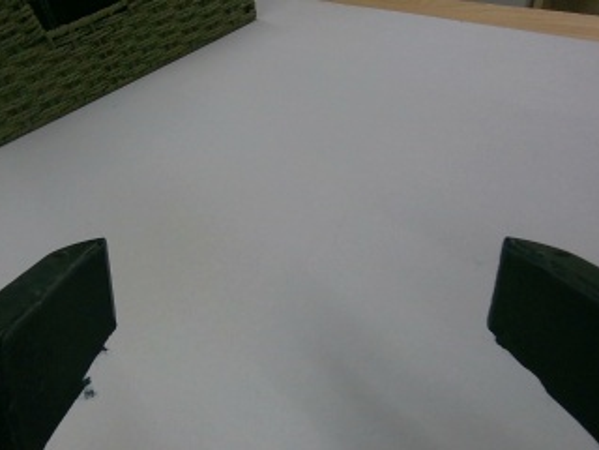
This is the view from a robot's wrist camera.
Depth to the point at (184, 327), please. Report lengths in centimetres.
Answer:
about 19.6 cm
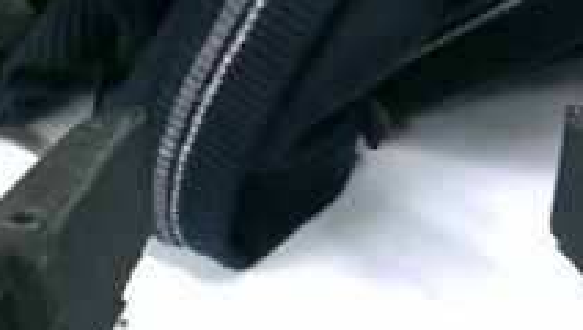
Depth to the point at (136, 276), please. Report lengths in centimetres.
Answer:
about 17.3 cm
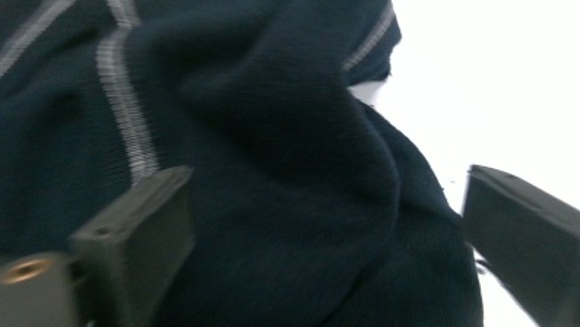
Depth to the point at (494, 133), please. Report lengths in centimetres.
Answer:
about 19.3 cm
